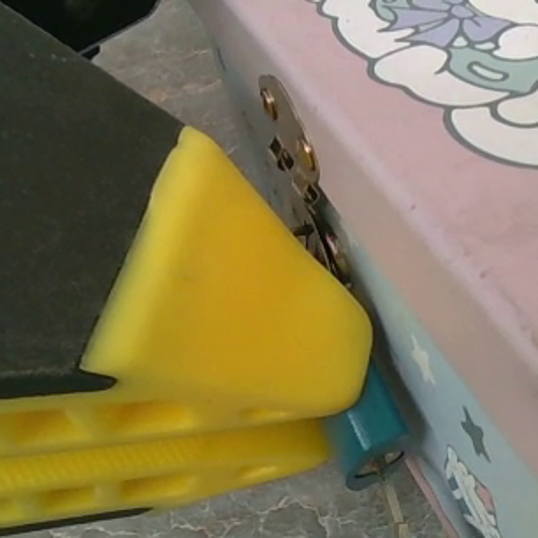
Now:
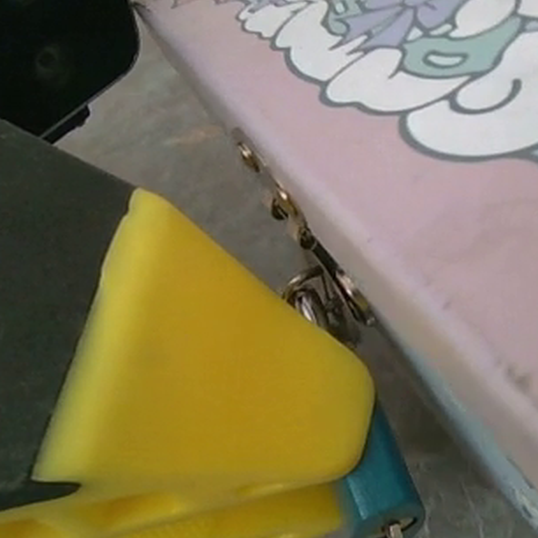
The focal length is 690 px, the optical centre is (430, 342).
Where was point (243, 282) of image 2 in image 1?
moved
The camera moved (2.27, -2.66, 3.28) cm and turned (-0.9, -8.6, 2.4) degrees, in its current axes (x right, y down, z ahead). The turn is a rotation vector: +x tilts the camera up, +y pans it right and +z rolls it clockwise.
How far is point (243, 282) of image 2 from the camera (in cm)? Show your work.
Same point in image 1: it moved, so can't triangulate
Estimated depth ≈ 8.3 cm
